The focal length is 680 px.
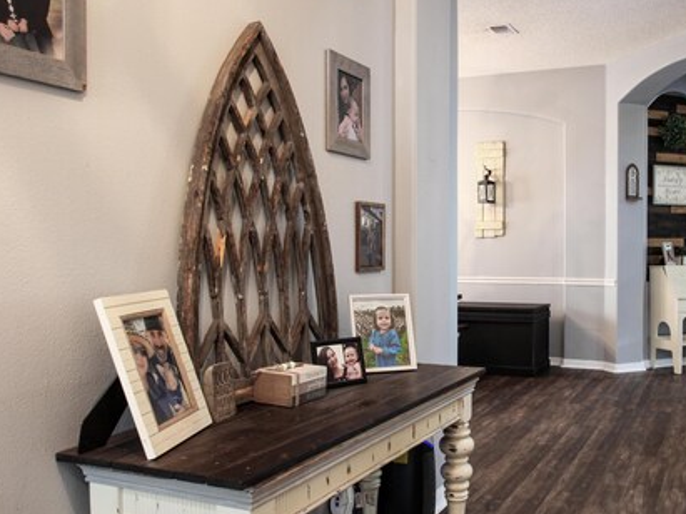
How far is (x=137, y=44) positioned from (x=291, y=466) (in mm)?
1014

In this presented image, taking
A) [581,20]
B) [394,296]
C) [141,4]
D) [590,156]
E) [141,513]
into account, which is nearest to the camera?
[141,513]

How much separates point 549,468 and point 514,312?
2.49 metres

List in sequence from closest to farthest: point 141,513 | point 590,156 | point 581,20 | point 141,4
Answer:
point 141,513 → point 141,4 → point 581,20 → point 590,156

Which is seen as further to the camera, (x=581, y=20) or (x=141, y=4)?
(x=581, y=20)

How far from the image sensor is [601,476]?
3345mm

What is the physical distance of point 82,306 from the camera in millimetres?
1524

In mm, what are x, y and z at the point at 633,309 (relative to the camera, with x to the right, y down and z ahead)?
(2654, 482, 6017)

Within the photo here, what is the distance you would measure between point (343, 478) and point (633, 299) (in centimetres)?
517

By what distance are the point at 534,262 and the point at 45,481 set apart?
5525 mm

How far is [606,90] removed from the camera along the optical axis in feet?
19.4

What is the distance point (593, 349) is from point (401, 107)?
4.27 metres

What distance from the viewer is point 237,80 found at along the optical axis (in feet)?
6.17

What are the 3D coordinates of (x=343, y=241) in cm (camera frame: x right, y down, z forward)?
(0, -6, 244)

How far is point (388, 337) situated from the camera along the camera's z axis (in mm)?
2303

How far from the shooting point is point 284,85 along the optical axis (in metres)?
2.06

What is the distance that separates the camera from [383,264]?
2.66 metres

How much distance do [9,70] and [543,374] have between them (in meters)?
5.40

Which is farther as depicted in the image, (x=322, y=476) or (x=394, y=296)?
(x=394, y=296)

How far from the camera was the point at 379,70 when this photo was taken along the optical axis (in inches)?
104

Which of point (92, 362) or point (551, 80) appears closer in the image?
point (92, 362)

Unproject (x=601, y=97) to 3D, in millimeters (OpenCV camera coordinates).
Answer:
(2322, -1433, 5943)

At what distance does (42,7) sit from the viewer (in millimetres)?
1421
